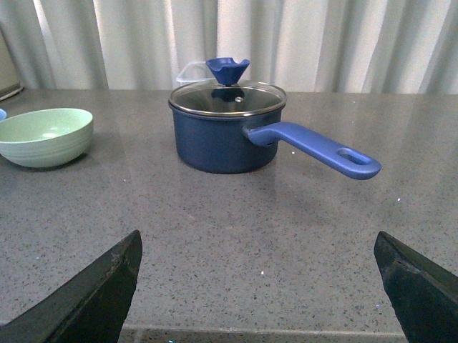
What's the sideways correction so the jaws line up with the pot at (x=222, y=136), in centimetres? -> left 1.8 centimetres
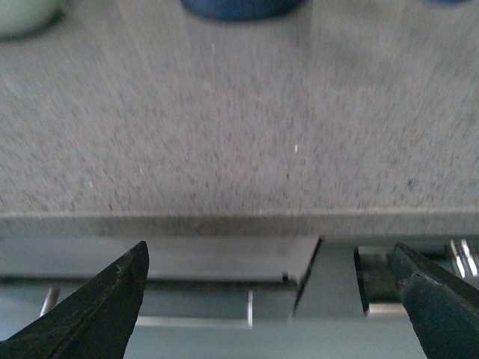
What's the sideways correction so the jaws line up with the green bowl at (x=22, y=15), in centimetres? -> left 22.7 centimetres
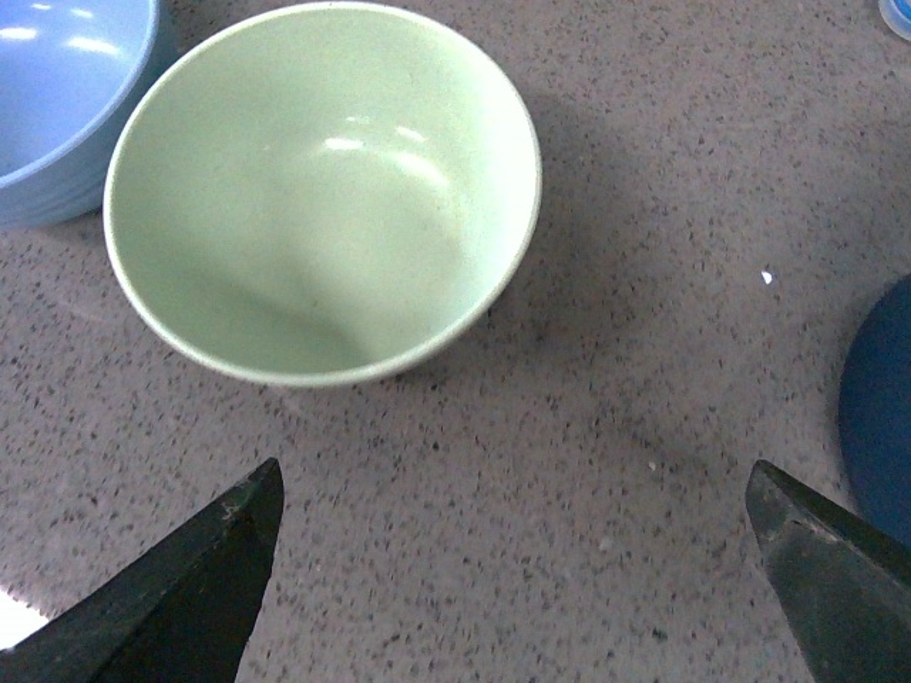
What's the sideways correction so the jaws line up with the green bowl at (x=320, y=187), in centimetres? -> left 6.3 centimetres
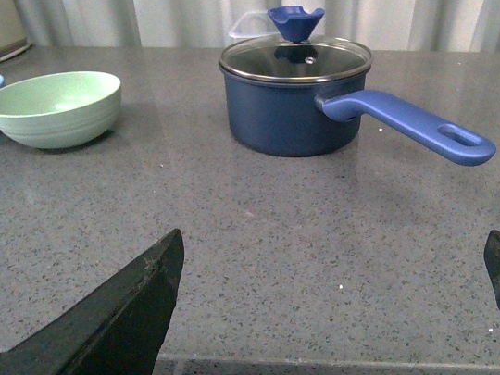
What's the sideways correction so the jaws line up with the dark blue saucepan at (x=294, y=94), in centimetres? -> left 1.1 centimetres
